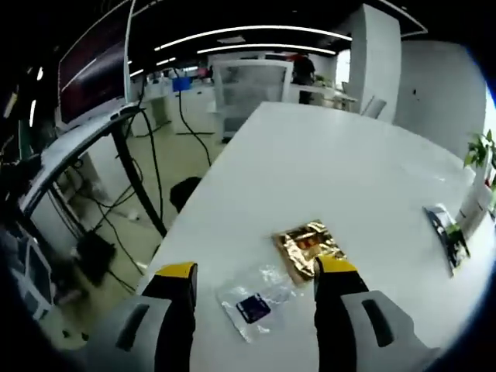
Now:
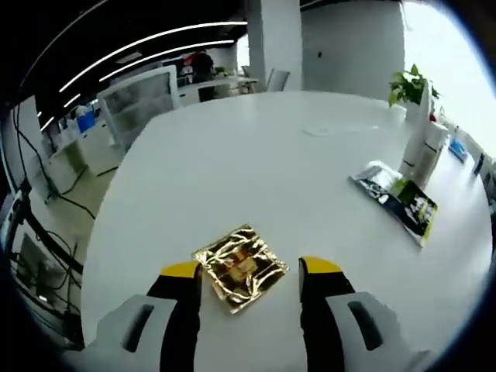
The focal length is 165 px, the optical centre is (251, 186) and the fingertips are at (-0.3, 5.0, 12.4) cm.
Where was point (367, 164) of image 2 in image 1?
[436, 204]
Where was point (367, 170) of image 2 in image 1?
[435, 208]
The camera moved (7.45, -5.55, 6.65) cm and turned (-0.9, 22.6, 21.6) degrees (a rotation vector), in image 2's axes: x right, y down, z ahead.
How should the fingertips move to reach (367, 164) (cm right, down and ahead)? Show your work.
In image 1: (436, 204)
Lens distortion: too large to triangulate
Depth by eye ~ 23.3 cm
Right of the camera ~ 20.3 cm
Down from the camera ~ -3.7 cm
From the fingertips = (right, down, depth) - fingertips = (20.3, -3.7, 23.3) - (-0.3, 5.0, 12.4) = (20.6, -8.7, 10.9) cm
Would the fingertips close on that exact spot? no
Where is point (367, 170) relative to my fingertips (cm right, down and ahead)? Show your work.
In image 1: (435, 208)
Lens distortion: too large to triangulate
Depth by eye ~ 21.6 cm
Right of the camera ~ 18.8 cm
Down from the camera ~ -2.6 cm
From the fingertips = (right, down, depth) - fingertips = (18.8, -2.6, 21.6) - (-0.3, 5.0, 12.4) = (19.1, -7.6, 9.2) cm
Would the fingertips close on that exact spot? no
